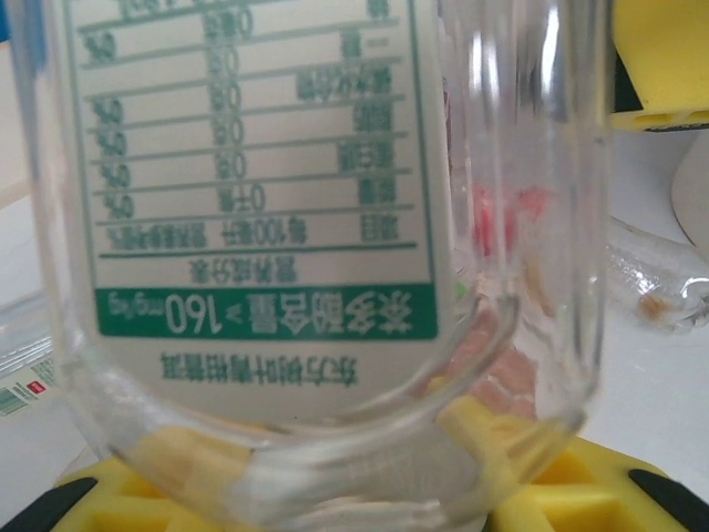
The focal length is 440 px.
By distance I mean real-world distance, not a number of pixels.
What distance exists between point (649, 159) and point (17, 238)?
0.618 meters

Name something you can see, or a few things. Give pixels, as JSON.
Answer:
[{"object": "clear bottle", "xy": [255, 166]}]

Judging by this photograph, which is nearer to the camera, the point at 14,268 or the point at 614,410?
the point at 614,410

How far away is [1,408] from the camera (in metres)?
0.271

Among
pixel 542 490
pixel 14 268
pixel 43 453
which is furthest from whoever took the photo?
pixel 14 268

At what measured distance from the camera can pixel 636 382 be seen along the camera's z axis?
0.300 m

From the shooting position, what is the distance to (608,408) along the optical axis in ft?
0.954

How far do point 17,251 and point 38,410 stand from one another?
167mm

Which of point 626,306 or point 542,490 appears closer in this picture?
point 542,490

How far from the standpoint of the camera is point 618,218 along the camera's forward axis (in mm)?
391

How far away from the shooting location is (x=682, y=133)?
1.507 ft

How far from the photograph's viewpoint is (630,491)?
0.059 metres

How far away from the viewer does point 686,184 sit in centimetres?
40.4

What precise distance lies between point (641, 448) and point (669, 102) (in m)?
0.246

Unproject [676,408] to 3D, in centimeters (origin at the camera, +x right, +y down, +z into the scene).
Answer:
(21.5, 9.6, 28.9)

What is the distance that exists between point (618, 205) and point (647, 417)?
0.201 meters

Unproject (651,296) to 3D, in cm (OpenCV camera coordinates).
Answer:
(23.4, 2.5, 34.1)

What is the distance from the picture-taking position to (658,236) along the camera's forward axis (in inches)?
14.82
